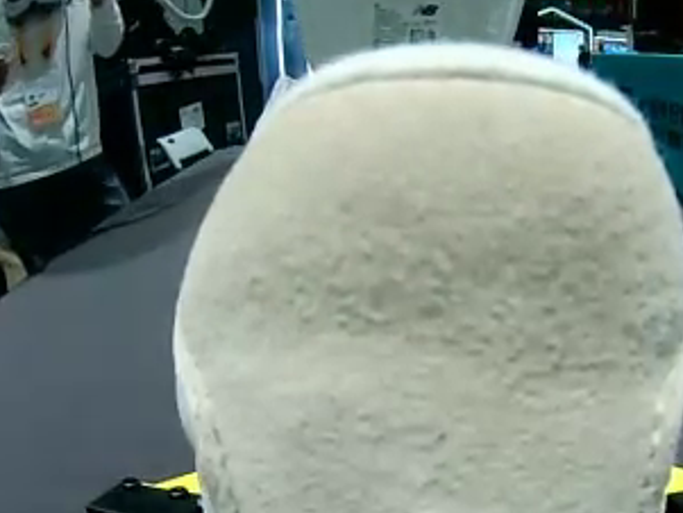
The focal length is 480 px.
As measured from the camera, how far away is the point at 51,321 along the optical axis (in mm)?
294

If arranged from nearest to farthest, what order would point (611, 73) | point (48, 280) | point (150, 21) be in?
point (48, 280) → point (611, 73) → point (150, 21)

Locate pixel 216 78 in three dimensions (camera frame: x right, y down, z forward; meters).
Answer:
(-0.694, -0.939, 2.395)

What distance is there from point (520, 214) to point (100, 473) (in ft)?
0.599

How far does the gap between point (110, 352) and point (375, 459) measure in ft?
0.779

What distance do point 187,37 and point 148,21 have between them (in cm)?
23.2

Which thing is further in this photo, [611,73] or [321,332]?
[611,73]

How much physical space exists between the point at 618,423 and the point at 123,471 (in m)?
0.175

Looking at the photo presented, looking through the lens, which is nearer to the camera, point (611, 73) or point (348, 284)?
point (348, 284)

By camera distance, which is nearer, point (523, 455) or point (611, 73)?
point (523, 455)

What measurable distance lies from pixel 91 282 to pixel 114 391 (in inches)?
6.69

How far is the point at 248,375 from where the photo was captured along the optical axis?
58mm

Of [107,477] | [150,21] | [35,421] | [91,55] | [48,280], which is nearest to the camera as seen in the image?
[107,477]

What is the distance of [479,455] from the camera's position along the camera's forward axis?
5.0cm

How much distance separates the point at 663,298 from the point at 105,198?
1.402m

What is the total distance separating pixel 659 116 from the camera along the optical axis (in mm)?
393

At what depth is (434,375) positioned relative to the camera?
0.052m

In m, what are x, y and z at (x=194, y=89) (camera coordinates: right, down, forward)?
(-0.755, -0.817, 2.216)

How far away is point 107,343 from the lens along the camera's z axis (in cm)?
25.4

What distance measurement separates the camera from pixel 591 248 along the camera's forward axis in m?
0.050

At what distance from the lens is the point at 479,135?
0.052 m

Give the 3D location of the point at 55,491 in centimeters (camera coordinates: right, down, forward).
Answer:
(-11.9, 8.7, 15.0)

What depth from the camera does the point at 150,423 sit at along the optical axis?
186 millimetres
